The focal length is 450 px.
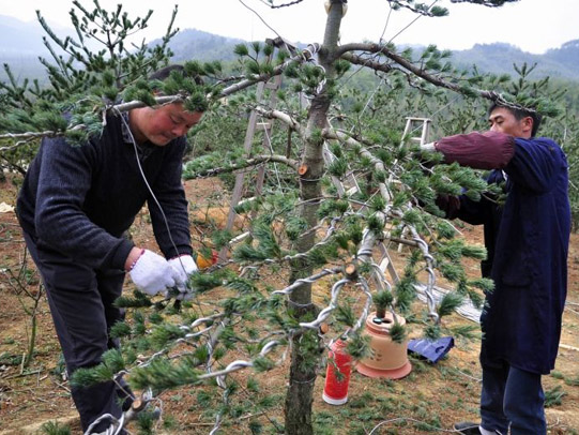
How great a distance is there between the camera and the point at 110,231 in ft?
7.39

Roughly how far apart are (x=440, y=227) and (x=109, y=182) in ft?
4.70

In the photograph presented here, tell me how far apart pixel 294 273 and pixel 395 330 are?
3.08ft

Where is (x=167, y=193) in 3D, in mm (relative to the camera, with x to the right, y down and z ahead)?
(-637, -126, 2368)

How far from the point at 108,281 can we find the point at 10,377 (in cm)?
145

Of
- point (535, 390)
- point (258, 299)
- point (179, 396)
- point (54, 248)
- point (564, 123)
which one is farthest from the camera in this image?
point (564, 123)

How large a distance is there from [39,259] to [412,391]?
2793 mm

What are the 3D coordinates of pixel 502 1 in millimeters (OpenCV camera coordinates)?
(935, -946, 1974)

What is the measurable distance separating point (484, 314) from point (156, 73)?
84.2 inches

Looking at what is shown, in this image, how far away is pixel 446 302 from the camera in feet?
3.63

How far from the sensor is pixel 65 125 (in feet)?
3.46

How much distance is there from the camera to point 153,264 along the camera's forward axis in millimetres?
1673

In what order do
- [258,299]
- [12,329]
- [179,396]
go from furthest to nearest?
[12,329]
[179,396]
[258,299]

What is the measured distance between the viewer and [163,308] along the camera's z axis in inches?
58.4

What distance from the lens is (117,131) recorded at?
1.97m

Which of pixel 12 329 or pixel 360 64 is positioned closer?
pixel 360 64

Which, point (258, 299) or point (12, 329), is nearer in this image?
point (258, 299)

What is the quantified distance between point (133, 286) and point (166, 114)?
3430mm

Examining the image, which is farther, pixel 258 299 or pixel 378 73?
pixel 378 73

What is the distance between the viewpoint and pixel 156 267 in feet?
5.50

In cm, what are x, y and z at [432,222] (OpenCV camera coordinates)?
(49, 2, 153)

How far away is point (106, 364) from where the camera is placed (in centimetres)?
115

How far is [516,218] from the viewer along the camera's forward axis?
2292 millimetres
